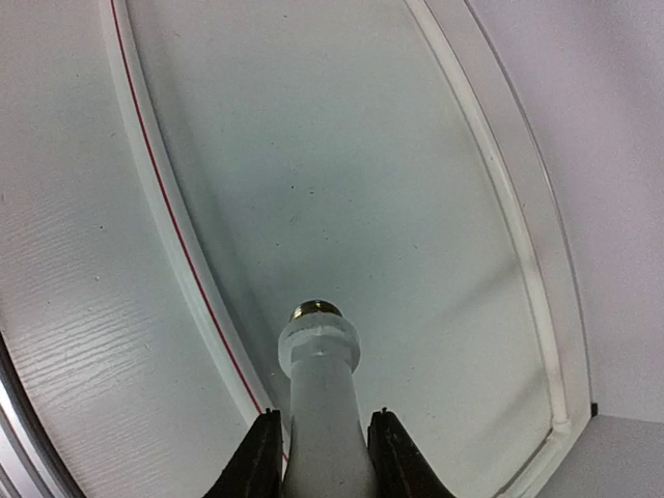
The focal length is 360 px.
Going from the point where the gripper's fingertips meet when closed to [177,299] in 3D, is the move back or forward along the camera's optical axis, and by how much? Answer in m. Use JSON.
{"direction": "forward", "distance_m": 0.166}

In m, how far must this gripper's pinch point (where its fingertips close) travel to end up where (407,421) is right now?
0.28

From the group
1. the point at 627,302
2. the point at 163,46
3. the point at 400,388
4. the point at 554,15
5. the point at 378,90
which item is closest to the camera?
the point at 163,46

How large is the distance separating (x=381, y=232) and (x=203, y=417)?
0.23 meters

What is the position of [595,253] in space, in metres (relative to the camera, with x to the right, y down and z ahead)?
(0.474, 0.007, 0.505)

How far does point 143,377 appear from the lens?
9.46 inches

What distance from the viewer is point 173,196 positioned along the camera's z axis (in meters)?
0.27

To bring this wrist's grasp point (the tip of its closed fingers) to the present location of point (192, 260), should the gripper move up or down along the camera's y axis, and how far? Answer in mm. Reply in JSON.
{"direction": "up", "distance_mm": 42}

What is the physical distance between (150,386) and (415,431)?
0.26 meters

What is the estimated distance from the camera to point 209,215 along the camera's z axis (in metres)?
0.28

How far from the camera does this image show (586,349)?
1.824 feet

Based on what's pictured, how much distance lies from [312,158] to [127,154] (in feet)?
0.54

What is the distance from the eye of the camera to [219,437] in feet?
0.84

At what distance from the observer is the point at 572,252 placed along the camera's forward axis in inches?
21.43

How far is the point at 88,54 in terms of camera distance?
0.24m

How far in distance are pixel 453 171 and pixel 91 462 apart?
1.560 ft

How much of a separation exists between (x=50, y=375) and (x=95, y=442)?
2.52 inches

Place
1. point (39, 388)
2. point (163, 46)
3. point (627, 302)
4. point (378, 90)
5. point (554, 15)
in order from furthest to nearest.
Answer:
1. point (627, 302)
2. point (554, 15)
3. point (378, 90)
4. point (163, 46)
5. point (39, 388)

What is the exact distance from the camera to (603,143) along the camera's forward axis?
17.07 inches

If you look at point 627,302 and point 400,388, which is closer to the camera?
point 400,388

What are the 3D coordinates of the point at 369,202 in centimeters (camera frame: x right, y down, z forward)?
(4.4, -4.6, 34.4)

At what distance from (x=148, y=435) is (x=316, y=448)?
0.23 m

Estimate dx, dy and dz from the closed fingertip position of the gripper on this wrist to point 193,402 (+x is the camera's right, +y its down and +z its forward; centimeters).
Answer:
(-10.6, 6.9, 15.9)

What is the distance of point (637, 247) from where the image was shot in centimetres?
42.9

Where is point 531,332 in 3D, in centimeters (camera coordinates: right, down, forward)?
(29.6, 11.9, 44.5)

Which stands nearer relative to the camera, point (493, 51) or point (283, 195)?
point (283, 195)

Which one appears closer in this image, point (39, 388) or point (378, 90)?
point (39, 388)
